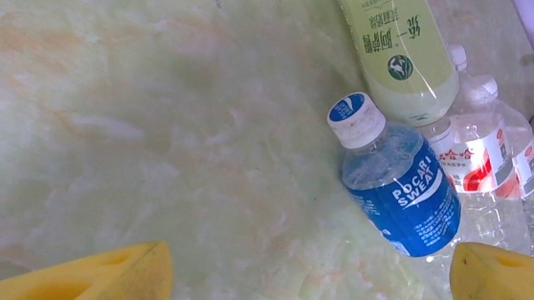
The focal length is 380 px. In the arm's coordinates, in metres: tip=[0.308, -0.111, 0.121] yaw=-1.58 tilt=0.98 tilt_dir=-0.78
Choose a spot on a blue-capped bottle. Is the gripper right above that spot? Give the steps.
Blue-capped bottle: at (394, 176)
Going straight down, the gripper lands at: (143, 205)
Offset right in the image ≈ 0.126 m
Offset up in the image ≈ 0.013 m
Image right, in the arm's axes = (cos(yaw), sin(yaw)) = (cos(-1.58), sin(-1.58)) = (-0.009, -1.000)
Image up, in the arm's axes = (-sin(yaw), cos(yaw)) = (1.000, -0.009)
Move = offset right × image right + offset up × image up = 0.126 × (-0.009, -1.000) + 0.013 × (1.000, -0.009) = (0.012, -0.126) m
New position = tip + move = (0.308, -0.111) + (0.012, -0.126) = (0.320, -0.237) m
Length of the move = √(0.012² + (-0.126)²) = 0.127 m
Lined up (within 0.02 m)? 0.127 ≥ 0.02, so no
